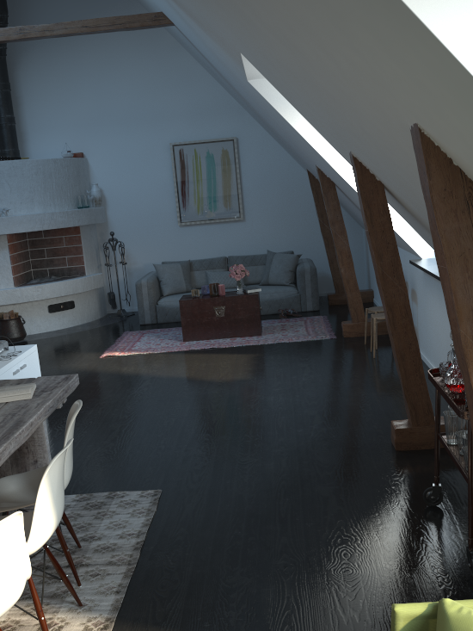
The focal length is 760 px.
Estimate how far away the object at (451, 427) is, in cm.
371.5
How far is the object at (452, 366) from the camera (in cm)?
348.0
